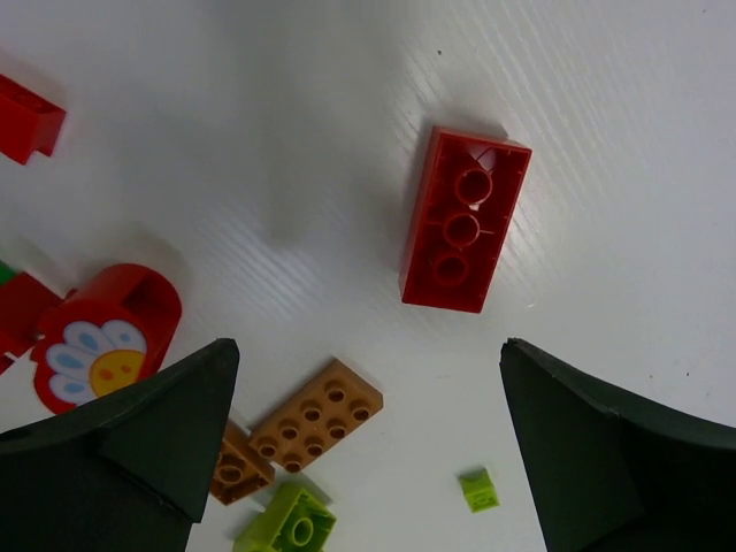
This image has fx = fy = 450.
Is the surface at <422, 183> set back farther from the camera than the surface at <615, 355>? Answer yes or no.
No.

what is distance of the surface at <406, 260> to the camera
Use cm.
17.7

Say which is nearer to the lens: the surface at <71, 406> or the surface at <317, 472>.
surface at <71, 406>

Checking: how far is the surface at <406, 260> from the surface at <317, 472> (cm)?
13.4

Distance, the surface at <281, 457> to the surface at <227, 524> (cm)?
7.3

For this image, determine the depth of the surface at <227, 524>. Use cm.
25.8

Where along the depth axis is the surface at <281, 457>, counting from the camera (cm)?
22.5

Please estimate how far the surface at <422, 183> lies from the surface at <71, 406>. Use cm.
16.3

